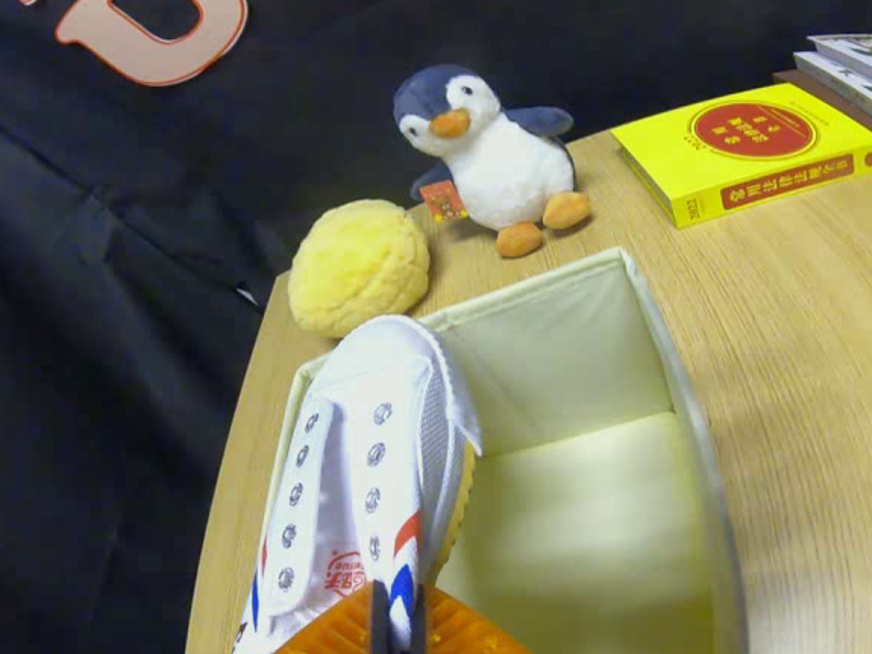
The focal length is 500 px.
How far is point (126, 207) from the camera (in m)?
0.786
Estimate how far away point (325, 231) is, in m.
0.489
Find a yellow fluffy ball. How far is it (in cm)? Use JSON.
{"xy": [360, 267], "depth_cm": 45.7}
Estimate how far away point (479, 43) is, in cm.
49.6
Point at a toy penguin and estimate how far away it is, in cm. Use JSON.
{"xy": [490, 163], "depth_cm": 41.2}
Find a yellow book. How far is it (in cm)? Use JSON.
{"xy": [748, 150], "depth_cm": 32.6}
